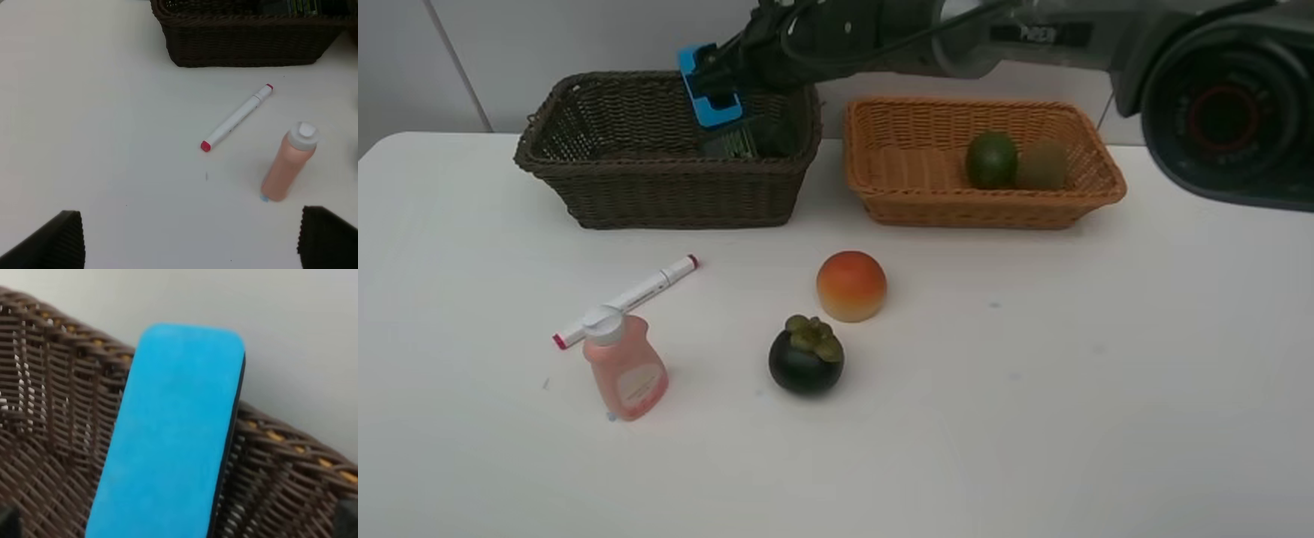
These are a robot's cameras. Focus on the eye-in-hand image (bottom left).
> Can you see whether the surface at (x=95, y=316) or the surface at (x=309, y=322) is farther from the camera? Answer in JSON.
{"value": "surface at (x=95, y=316)"}
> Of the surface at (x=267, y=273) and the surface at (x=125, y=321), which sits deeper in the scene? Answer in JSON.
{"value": "surface at (x=125, y=321)"}
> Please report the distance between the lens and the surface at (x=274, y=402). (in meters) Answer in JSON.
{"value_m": 0.31}
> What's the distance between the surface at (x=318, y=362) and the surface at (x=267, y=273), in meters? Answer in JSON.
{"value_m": 0.06}
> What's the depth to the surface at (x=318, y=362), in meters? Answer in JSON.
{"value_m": 0.28}
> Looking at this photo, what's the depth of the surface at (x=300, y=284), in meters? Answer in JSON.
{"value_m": 0.26}
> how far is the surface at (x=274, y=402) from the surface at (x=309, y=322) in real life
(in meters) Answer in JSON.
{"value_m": 0.06}
